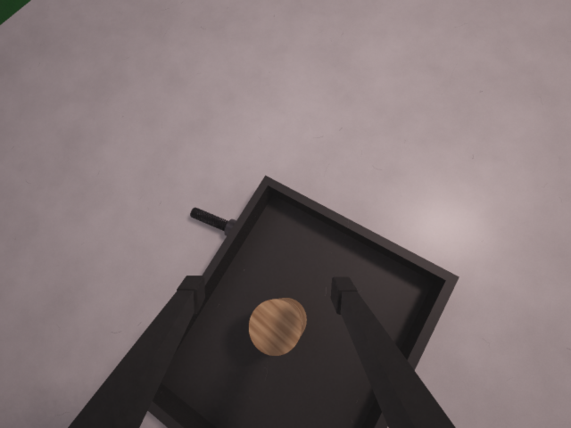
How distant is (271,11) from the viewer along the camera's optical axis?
37.8cm

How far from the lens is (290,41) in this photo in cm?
36.2

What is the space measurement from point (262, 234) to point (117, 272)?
0.163 m

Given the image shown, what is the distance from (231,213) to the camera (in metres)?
0.315

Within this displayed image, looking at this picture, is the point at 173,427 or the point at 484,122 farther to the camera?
the point at 484,122

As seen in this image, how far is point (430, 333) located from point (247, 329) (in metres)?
0.158

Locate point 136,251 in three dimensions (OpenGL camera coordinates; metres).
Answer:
(-0.160, -0.041, -0.318)

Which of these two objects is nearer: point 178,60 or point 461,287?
point 461,287

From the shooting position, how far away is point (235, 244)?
28.2 centimetres

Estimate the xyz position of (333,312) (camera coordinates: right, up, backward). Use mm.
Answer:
(44, -91, -273)

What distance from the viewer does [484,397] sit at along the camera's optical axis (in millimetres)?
244

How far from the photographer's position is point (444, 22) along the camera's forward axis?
33.9 cm

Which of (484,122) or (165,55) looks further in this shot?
(165,55)

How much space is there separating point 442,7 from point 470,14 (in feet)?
0.104

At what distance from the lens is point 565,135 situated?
28.9cm

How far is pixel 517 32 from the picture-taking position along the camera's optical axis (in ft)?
1.062

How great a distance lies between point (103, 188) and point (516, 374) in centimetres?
44.6
